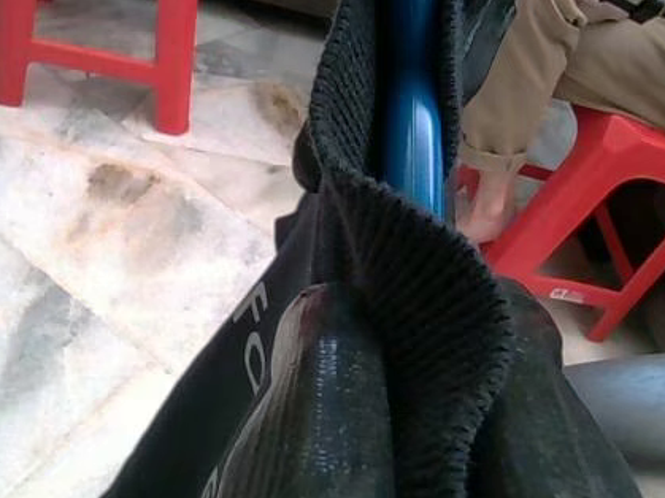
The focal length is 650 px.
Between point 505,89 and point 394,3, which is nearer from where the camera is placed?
point 394,3

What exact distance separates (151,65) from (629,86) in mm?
768

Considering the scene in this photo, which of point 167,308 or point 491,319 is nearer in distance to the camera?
point 491,319

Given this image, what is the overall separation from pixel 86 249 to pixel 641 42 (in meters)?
0.86

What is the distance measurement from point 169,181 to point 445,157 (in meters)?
1.09

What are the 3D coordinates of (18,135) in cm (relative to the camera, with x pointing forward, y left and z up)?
(107.4, 51.3, 18.6)

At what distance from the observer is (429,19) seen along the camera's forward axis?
9.6 centimetres

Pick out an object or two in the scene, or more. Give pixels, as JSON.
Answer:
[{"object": "blue hanger", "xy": [410, 67]}]

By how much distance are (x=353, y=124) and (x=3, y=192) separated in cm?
103.7

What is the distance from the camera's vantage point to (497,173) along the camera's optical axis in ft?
3.29

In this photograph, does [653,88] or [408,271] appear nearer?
[408,271]

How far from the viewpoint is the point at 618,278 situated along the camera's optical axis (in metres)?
1.31

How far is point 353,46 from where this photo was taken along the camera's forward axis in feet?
0.30

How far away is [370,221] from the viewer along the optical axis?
7.0 cm

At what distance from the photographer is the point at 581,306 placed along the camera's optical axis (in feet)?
4.25

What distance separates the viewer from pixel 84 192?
1.05m

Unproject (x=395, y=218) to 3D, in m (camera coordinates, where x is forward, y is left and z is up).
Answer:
(0.067, -0.007, 0.003)

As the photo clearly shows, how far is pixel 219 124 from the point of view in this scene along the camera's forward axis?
127.9cm
